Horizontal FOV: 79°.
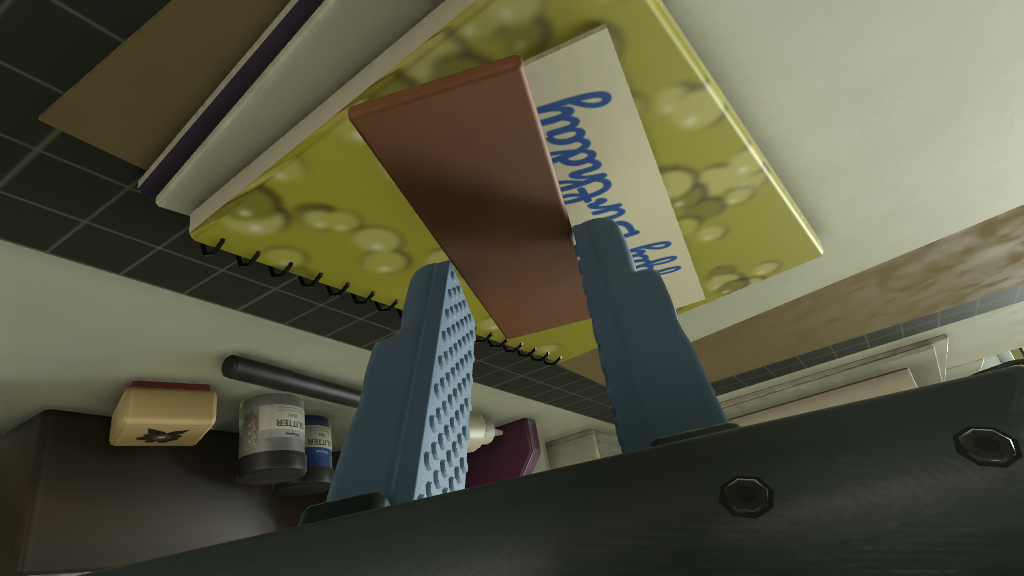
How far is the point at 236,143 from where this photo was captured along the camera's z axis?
0.169 m

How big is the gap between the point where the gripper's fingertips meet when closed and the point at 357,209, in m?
0.063

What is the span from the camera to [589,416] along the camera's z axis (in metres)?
0.554

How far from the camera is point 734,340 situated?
428 millimetres

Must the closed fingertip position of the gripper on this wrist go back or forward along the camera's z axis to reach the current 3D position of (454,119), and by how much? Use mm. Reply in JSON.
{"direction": "back", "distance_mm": 48}

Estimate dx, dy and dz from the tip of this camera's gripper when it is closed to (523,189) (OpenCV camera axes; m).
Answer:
(0.000, -0.017, -0.026)

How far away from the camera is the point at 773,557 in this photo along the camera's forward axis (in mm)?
51

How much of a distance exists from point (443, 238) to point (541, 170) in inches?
1.14

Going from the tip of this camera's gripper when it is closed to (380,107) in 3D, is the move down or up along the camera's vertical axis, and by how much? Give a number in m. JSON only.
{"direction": "up", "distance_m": 0.026}

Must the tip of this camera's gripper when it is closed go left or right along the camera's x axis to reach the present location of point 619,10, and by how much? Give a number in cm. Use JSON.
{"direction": "right", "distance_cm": 2.2}

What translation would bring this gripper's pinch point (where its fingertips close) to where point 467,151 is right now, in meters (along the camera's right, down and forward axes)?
(-0.010, -0.022, -0.040)

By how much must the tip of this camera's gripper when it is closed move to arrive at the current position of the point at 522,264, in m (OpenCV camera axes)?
(0.000, -0.003, 0.002)

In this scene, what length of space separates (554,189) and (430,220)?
2.7 centimetres

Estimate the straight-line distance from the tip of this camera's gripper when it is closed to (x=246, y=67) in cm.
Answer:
8.6

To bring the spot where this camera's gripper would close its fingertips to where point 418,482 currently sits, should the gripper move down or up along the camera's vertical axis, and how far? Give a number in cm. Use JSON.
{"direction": "down", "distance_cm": 3.1}

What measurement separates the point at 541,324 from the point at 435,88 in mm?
104

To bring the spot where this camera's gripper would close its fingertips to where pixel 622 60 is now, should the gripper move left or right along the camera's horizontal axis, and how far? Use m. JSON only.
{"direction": "right", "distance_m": 0.025}

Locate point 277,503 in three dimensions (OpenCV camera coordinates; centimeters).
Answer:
(-16.6, 15.2, 43.7)

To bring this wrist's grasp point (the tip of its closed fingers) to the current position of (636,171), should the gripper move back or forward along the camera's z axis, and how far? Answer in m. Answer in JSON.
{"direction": "forward", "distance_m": 0.039}

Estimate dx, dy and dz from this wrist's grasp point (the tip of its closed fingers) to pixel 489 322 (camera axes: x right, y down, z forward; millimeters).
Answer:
(-12, 18, 125)
